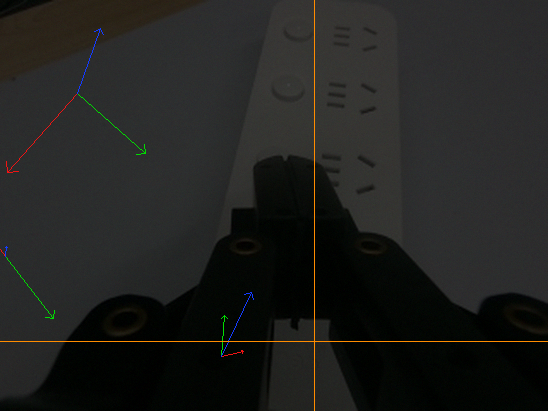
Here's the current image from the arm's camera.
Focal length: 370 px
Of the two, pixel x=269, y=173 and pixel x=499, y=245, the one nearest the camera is pixel x=269, y=173.
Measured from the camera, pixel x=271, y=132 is 15.9cm away.
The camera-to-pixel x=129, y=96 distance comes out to 21.0cm.
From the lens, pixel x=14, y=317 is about 14.7cm away.
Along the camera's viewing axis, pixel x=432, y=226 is 17.4cm out.
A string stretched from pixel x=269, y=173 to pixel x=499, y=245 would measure 12.4cm.
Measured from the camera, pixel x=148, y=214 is 17.3cm away.
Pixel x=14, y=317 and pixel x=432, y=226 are 18.5cm apart.
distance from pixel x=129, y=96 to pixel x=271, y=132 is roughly 10.2cm
